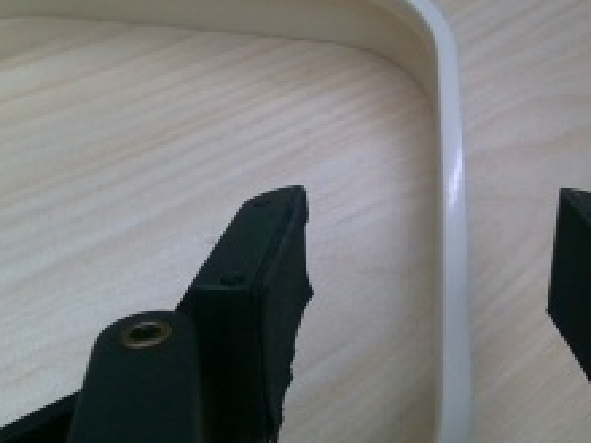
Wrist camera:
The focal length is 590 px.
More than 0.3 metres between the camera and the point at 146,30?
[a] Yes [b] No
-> b
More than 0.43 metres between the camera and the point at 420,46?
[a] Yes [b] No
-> b
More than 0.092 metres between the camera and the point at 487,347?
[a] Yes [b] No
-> a
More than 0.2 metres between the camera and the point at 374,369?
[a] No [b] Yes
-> a
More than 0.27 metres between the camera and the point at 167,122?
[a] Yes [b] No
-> b
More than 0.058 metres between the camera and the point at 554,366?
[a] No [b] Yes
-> b
